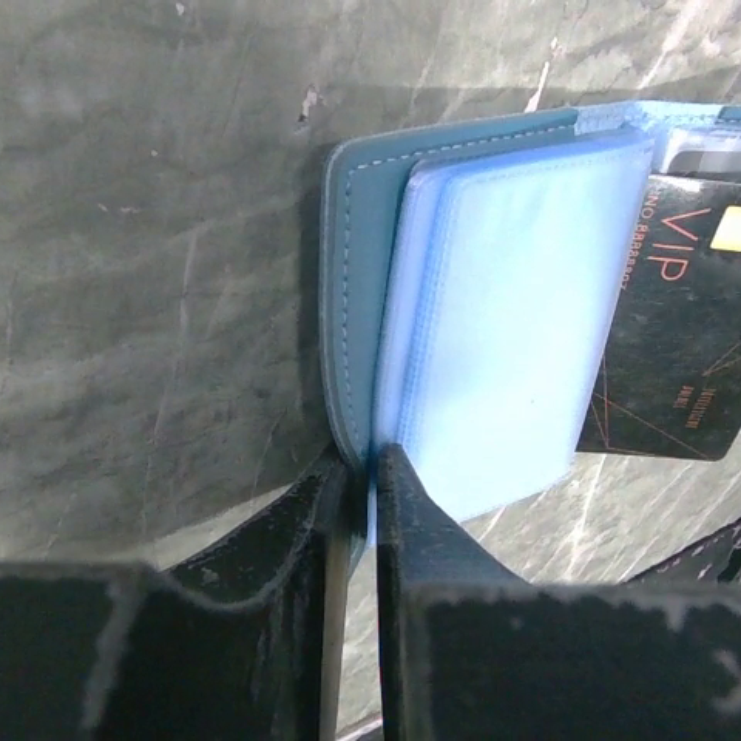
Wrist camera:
How close are the fingertips to the card holder seen at (519, 216), distance-wise in millimeters? Roughly is fine. Use a full sentence.
Measured at the fingertips, my distance to the card holder seen at (519, 216) is 61 millimeters.

How far left/right must the TCP travel to sit in line with the dark card seen at (738, 246) in millimeters? Roughly is fine. Use a full sentence.
For the fingers to line up with the dark card seen at (738, 246), the hand should shift 86 millimeters right.

how far in front of the tool tip is the dark card seen at (738, 246), along the approach
In millimeters, please. Roughly is fine. Use a full sentence.
Along the gripper's pointing direction, the dark card seen at (738, 246) lies ahead of the fingertips by 40 millimeters.

